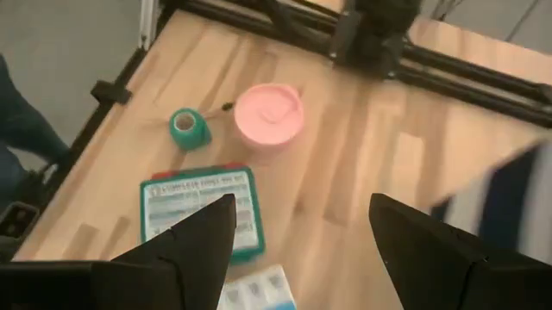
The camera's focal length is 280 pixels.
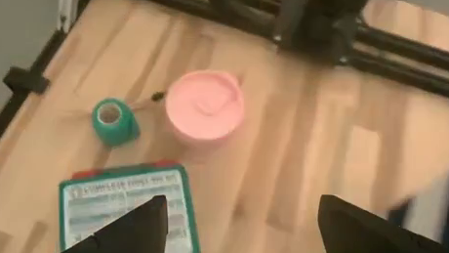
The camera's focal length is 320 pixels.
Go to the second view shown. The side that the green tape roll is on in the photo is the left.
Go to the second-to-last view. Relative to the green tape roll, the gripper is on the right.
